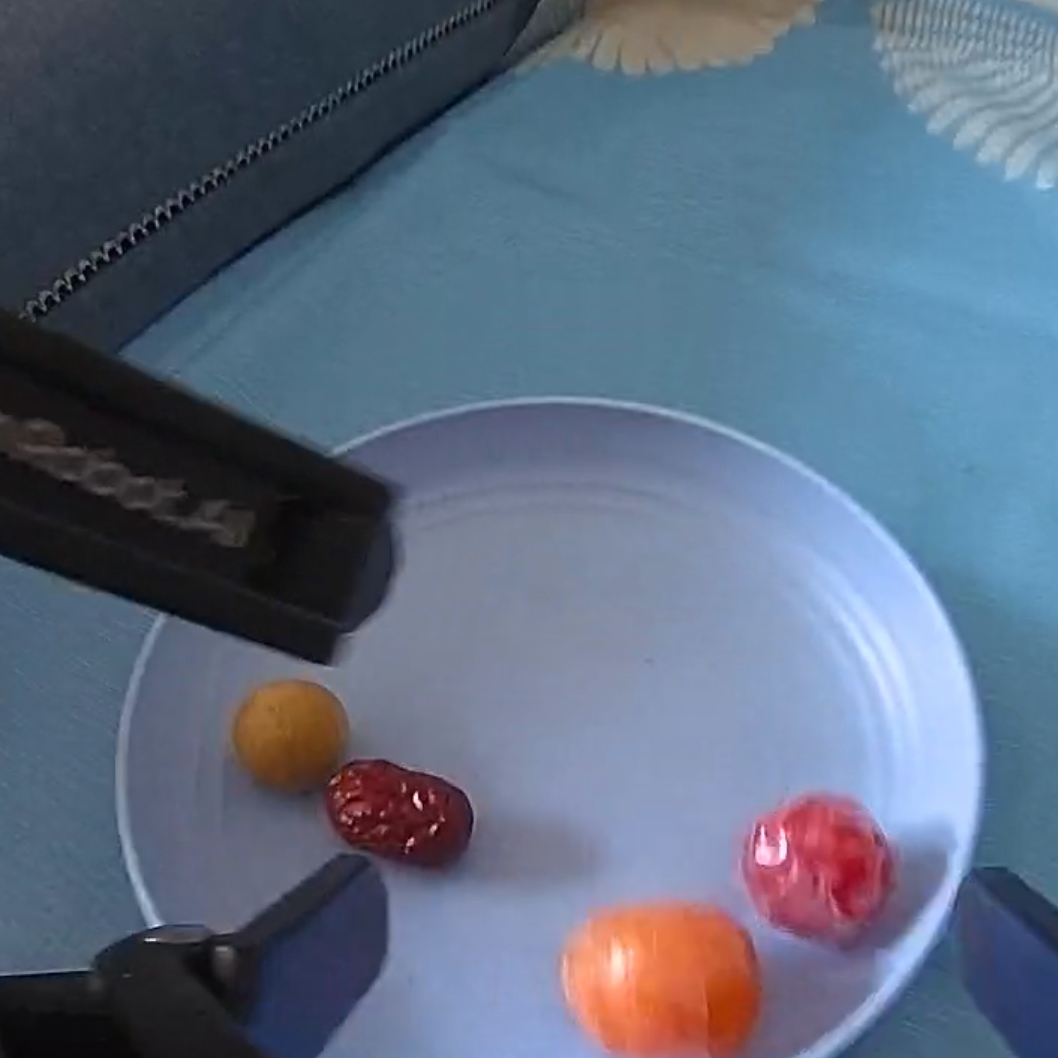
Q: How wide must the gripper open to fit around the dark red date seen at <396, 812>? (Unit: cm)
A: 2.0
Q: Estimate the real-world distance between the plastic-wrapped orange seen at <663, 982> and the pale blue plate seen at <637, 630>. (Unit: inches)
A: 3.9
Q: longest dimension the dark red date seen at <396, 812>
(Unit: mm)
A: 33
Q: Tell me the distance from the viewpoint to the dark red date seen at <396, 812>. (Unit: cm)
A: 23.1
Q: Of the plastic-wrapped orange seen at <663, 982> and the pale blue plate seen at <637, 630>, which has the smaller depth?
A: plastic-wrapped orange
